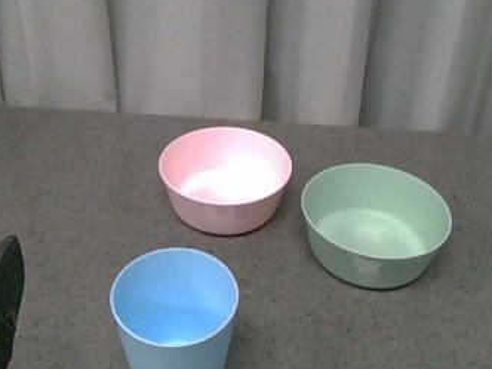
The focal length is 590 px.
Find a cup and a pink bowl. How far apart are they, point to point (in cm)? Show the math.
Cup: pixel (172, 298), depth: about 40.1 cm
Pink bowl: pixel (225, 175), depth: about 58.6 cm
Gap across the image: about 7.9 cm
Depth gap = 58.6 - 40.1 = 18.5 cm
Straight-line distance = sqrt(gap across the image^2 + depth gap^2) = sqrt(7.9^2 + 18.5^2) = 20.1 cm
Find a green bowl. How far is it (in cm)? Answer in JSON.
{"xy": [377, 223], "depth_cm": 52.5}
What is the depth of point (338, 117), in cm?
67.9
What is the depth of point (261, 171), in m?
0.57
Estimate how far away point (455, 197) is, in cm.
56.4
